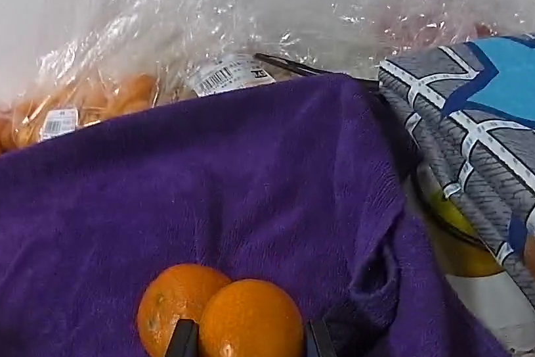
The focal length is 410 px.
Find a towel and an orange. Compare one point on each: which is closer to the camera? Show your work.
Towel: pixel (277, 184), depth ≈ 21.6 cm
Orange: pixel (251, 333), depth ≈ 10.6 cm
Depths: 10.6 < 21.6
Answer: orange
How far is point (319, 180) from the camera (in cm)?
20.7
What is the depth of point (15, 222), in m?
0.270
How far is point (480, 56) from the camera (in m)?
0.184
